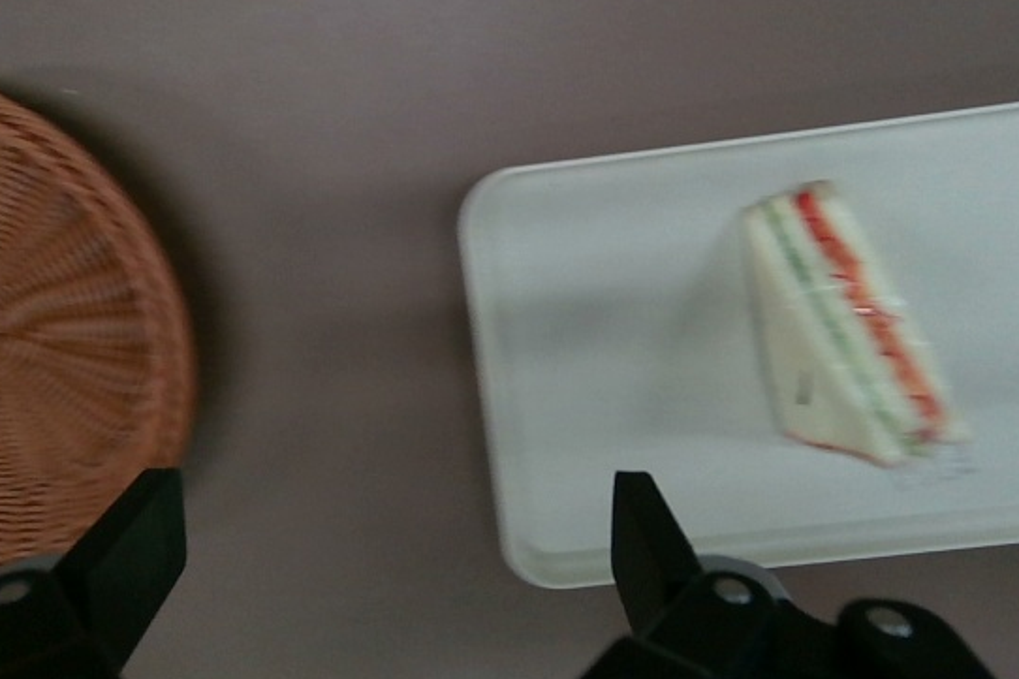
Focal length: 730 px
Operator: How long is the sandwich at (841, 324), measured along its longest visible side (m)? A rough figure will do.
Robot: 0.15
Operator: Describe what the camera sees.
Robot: A pale rectangular tray holding a wedge-shaped sandwich sits on a plain grey-brown surface. Part of a round brown wicker basket shows at the left edge. Two black gripper fingers reach in from the bottom of the view.
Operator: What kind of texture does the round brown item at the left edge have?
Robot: Woven
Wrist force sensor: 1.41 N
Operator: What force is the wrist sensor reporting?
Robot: 1.41 N
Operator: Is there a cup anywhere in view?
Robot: No
